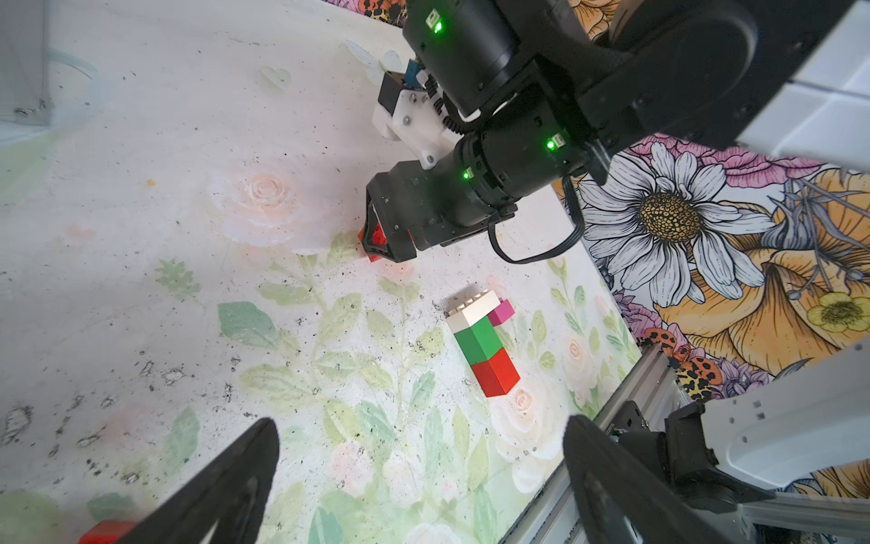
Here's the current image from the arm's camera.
To grasp the red lego brick at (496, 375), what opening width is needed?
A) 4.2 centimetres
B) 2.2 centimetres
Answer: A) 4.2 centimetres
Please tell me the depth of the red lego brick at (496, 375) as seen from the camera.
A) 68.9 centimetres
B) 47.9 centimetres
C) 33.3 centimetres
D) 23.1 centimetres
Answer: C) 33.3 centimetres
